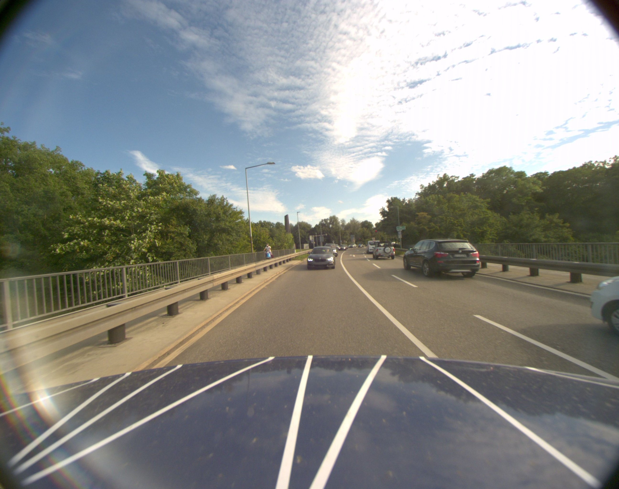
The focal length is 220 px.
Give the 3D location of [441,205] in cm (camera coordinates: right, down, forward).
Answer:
(2419, -756, 4027)

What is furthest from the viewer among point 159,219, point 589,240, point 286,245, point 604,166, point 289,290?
point 604,166

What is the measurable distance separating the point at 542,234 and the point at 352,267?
35.2m

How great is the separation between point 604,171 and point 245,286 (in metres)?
68.0

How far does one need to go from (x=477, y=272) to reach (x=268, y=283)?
326 inches

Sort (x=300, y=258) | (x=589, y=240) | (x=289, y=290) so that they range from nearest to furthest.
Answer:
1. (x=289, y=290)
2. (x=300, y=258)
3. (x=589, y=240)

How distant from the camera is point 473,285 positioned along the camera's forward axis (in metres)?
8.16

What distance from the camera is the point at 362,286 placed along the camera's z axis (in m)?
8.39

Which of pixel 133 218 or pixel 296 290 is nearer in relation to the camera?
pixel 296 290

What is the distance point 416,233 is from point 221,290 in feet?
112

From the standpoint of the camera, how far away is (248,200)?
18905 mm

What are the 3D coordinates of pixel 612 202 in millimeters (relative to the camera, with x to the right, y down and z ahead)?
(50669, -7531, 36527)

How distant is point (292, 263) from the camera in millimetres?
18511

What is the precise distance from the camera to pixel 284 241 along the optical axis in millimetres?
32806

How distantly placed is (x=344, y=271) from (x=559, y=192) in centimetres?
6191

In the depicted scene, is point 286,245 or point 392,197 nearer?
point 286,245

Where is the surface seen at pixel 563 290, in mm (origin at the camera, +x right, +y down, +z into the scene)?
(7562, 1309, 6498)

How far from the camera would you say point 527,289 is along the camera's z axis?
23.0 ft

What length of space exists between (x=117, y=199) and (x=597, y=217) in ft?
224

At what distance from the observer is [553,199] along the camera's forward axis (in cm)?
4516

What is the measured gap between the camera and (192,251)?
646 inches

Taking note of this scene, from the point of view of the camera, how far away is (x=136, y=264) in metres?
15.8

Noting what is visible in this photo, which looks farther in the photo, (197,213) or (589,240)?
(589,240)
